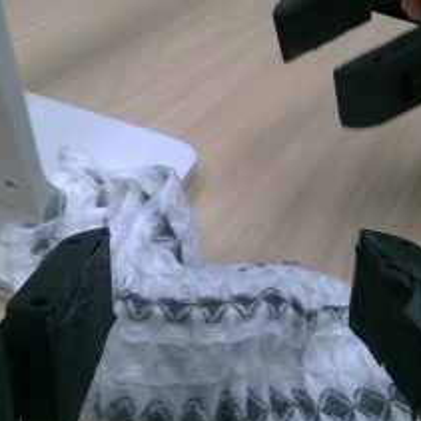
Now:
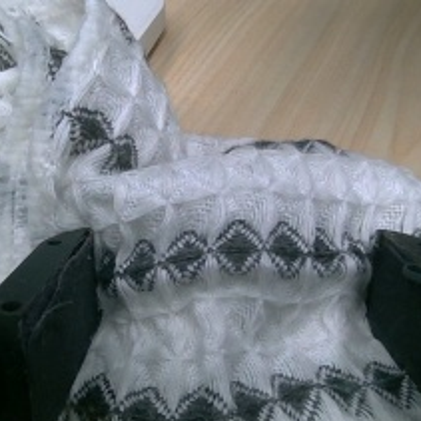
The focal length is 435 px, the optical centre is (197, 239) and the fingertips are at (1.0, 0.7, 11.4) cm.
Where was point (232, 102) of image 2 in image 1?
[238, 230]
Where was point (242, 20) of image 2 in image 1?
[247, 171]
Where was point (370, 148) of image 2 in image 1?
[330, 269]
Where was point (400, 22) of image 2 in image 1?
[355, 184]
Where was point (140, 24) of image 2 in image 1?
[182, 172]
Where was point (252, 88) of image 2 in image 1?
[252, 221]
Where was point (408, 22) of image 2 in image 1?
[361, 185]
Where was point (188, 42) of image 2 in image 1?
[210, 183]
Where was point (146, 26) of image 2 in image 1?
[185, 173]
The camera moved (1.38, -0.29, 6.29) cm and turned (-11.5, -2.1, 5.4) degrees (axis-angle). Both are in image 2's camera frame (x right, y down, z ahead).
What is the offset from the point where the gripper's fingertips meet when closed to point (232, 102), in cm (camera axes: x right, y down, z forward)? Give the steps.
Match in image 1: (238, 230)
Lens distortion: small
Without the rotation = (238, 230) rotated by (11.5, 2.1, -5.4) degrees = (250, 136)
Shift in y = 136 - 102 = 34 px
Pixels from centre = 136 - 239 = -103 px
Depth = (focal length * move down - pixels from centre * move ahead) / shift = (435 * (-0.29) - (-103) * 6.29) / 34 = (-126.15 - (-647.87)) / 34 = 521.72 / 34 = 15.3 cm
Right of the camera = (x - centre x) * depth / focal length = (232 - 197) * 15.3 / 435 = 1.2 cm
Down from the camera = (y - centre y) * depth / focal length = (102 - 239) * 15.3 / 435 = -4.8 cm
Offset = (right, down, depth) - fingertips = (1.2, -4.8, 15.3) - (1.0, 0.7, 11.4) = (0.2, -5.5, 3.9) cm
Between the fingers? no
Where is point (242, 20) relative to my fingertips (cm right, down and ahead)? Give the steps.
Match in image 1: (247, 171)
Lens distortion: small
Without the rotation = (247, 171) rotated by (11.5, 2.1, -5.4) degrees = (255, 71)
Shift in y = 71 - 20 = 51 px
Pixels from centre = 71 - 239 = -168 px
Depth = (focal length * move down - pixels from centre * move ahead) / shift = (435 * (-0.29) - (-168) * 6.29) / 51 = (-126.15 - (-1056.72)) / 51 = 930.57 / 51 = 18.2 cm
Right of the camera = (x - centre x) * depth / focal length = (242 - 197) * 18.2 / 435 = 1.9 cm
Down from the camera = (y - centre y) * depth / focal length = (20 - 239) * 18.2 / 435 = -9.2 cm
Offset = (right, down, depth) - fingertips = (1.9, -9.2, 18.2) - (1.0, 0.7, 11.4) = (0.9, -9.9, 6.8) cm
Between the fingers? no
